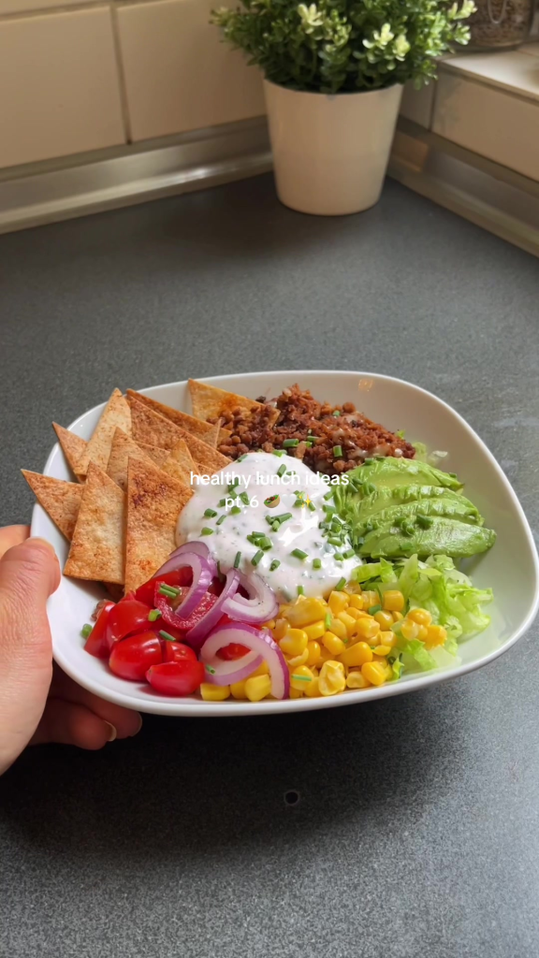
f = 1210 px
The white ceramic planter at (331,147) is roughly 4.9 inches across.
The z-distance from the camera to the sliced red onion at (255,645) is 20.8 inches.
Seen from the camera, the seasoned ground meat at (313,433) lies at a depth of 25.9 inches.
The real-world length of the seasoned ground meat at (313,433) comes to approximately 4.1 inches.
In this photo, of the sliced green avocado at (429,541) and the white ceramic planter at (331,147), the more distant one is the white ceramic planter.
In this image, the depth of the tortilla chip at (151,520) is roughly 23.8 inches.
